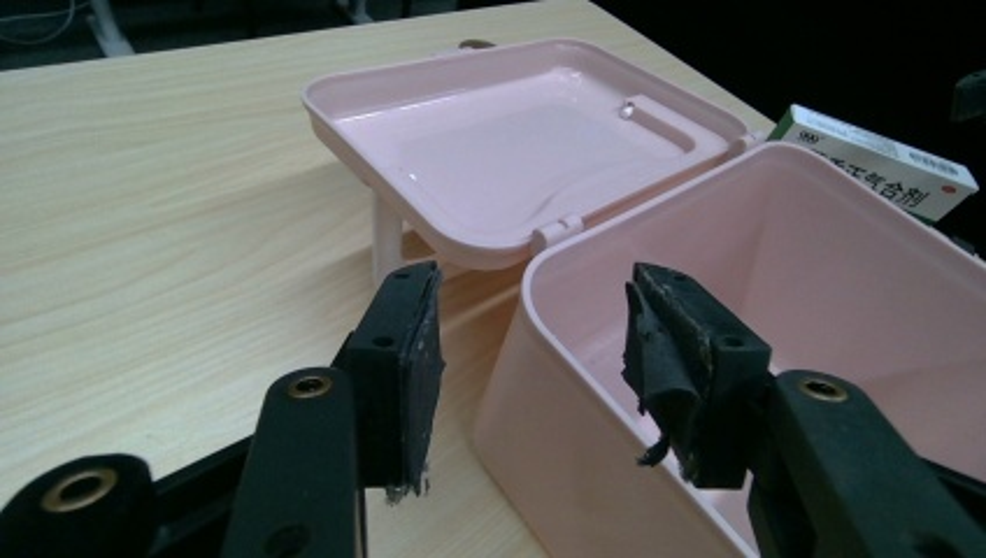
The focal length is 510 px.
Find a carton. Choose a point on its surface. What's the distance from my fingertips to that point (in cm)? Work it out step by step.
Where the fingertips would meet: pixel (536, 312), depth ≈ 11.4 cm
Carton: pixel (875, 163), depth ≈ 37.7 cm
Ahead = object depth - fingertip depth = 37.7 - 11.4 = 26.3 cm
Right of the fingertips ≈ 27.8 cm
Down from the fingertips ≈ -9.4 cm
Distance = sqrt(ahead^2 + right^2 + down^2) = sqrt(26.3^2 + 27.8^2 + (-9.4)^2) = 39.4 cm
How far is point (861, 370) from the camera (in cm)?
29.0
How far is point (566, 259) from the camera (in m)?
0.192
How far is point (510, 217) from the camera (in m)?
0.235
